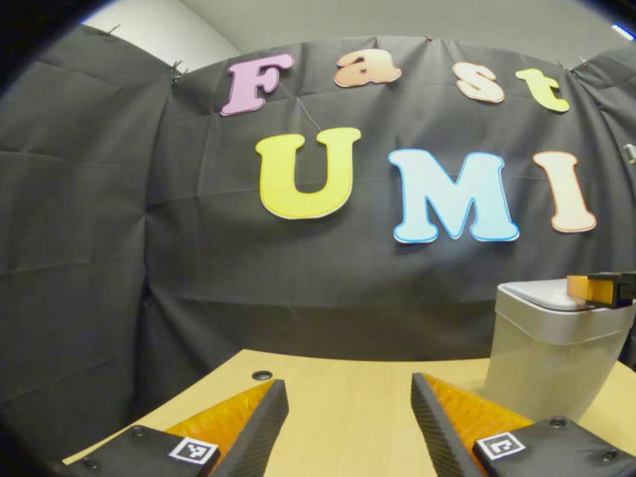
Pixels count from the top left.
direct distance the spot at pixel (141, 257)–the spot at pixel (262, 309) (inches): 22.8
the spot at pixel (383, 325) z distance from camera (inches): 29.4
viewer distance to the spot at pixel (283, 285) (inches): 32.8
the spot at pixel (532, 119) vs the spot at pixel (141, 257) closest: spot at pixel (532, 119)
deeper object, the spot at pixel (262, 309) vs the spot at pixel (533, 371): spot at pixel (262, 309)
